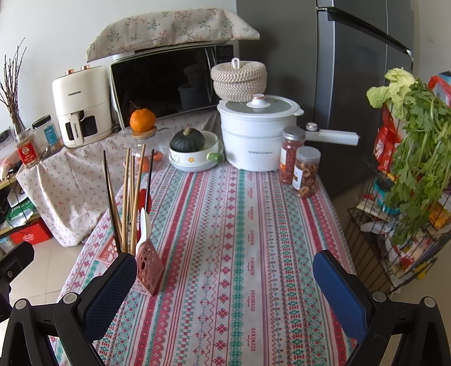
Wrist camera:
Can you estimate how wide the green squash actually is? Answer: 0.102 meters.
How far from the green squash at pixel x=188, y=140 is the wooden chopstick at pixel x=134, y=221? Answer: 0.346 meters.
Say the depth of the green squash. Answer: 0.592 meters.
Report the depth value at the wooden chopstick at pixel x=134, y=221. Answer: 0.309 meters.
